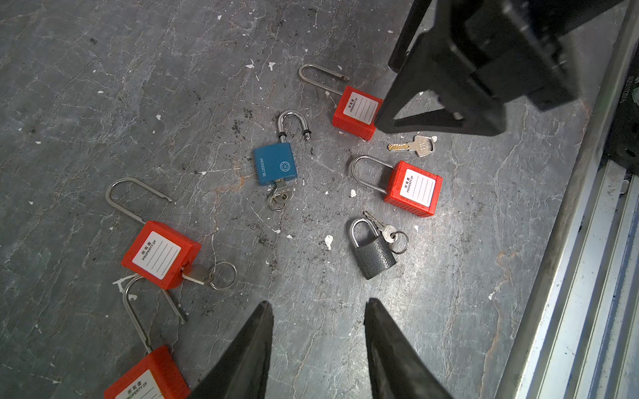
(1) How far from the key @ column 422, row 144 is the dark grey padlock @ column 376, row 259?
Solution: 131 mm.
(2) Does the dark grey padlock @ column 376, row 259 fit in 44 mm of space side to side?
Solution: Yes.
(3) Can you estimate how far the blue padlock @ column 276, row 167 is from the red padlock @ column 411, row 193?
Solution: 132 mm.
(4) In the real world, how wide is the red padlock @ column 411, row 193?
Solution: 42 mm.
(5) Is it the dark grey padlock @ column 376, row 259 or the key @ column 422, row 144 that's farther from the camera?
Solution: The key.
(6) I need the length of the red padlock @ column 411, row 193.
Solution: 90 mm.
